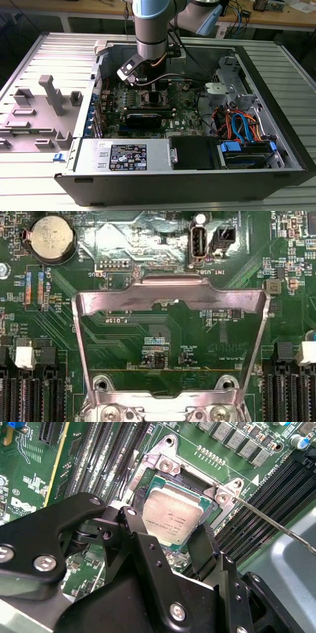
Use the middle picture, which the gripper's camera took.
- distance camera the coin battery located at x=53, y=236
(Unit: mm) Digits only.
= 162
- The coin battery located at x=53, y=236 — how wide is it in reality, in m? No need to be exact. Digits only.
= 0.02
